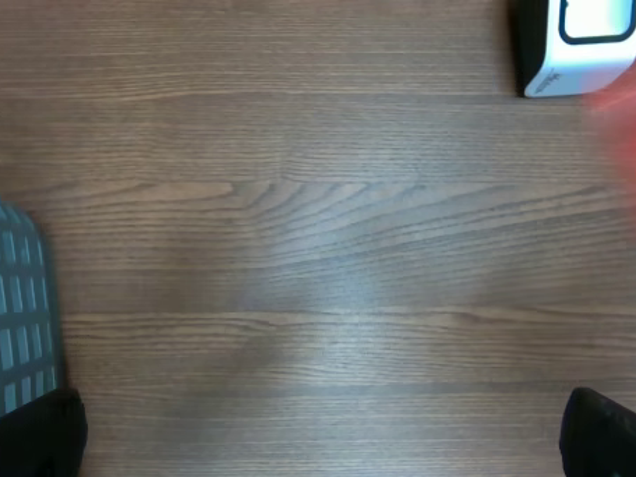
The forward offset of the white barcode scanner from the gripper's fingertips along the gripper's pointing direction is 36.9 centimeters.
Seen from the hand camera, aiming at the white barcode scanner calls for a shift up.
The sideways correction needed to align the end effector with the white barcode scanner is 22.6 centimeters to the right.
